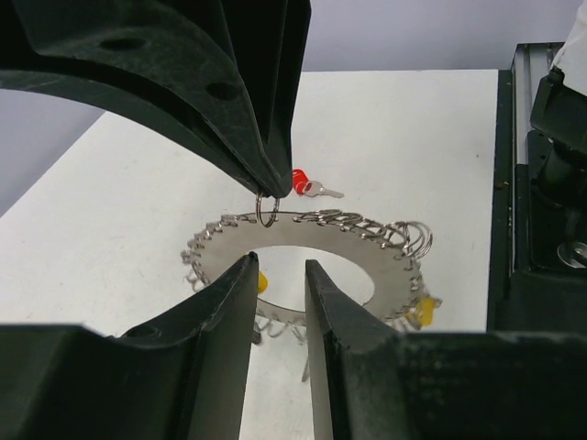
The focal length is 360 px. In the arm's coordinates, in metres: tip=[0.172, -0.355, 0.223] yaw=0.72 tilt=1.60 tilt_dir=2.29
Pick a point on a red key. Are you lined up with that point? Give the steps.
Red key: pixel (300, 179)
Where the gripper would land if lowered straight down: (279, 265)
Offset right in the image: about -0.030 m, after correcting for the viewing angle (in raw pixels, the point is right of the landing spot)
Offset up in the image: about 0.269 m
Image right, in the arm's axes = (cos(yaw), sin(yaw)) = (cos(0.72), sin(0.72)) = (0.752, 0.659)
Image up, in the arm's axes = (-sin(yaw), cos(yaw)) = (-0.659, 0.752)
Move = offset right * image right + offset up * image up = -0.030 * (0.752, 0.659) + 0.269 * (-0.659, 0.752) = (-0.200, 0.183) m
Goal = tip + move = (0.172, -0.355) + (-0.200, 0.183) = (-0.028, -0.172) m
Length of the move = sqrt((-0.200)^2 + 0.183^2) = 0.271 m
Lined up (within 0.02 m)? 0.271 >= 0.02, so no
